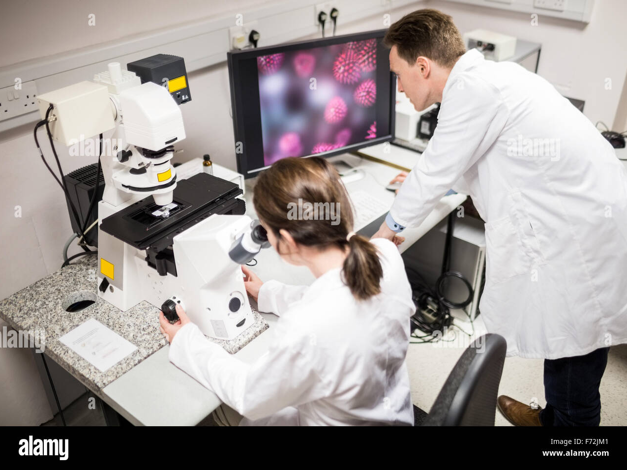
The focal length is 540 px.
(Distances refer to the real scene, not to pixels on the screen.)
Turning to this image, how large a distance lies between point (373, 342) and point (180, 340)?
516 millimetres

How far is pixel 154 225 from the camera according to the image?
1.39 metres

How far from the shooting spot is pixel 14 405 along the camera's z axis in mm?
1903

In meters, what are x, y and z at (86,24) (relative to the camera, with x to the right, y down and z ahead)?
(-0.70, -0.65, 1.65)

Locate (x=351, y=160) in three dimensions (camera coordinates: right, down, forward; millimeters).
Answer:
(167, -329, 2373)

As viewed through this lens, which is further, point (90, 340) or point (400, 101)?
point (400, 101)

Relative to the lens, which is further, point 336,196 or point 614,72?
point 614,72

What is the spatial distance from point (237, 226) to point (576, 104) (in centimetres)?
205

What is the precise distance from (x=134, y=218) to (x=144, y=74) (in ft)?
1.22

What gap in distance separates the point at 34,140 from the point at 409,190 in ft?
3.73

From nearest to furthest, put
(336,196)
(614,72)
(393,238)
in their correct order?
(336,196) → (393,238) → (614,72)

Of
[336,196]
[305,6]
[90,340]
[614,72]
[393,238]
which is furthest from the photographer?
[614,72]

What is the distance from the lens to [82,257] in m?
1.76

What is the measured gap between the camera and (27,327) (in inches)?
57.7

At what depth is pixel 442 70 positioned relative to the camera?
1593mm

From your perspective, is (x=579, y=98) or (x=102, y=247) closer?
(x=102, y=247)

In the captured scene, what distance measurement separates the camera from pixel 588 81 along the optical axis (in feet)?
9.16

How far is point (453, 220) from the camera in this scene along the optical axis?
2.29 meters

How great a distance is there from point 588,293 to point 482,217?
0.37 meters

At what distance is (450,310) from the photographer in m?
2.53

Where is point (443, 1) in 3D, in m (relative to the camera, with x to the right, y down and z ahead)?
(0.75, -1.35, 3.10)

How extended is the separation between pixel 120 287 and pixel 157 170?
1.24 feet

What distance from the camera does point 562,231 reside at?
58.2 inches
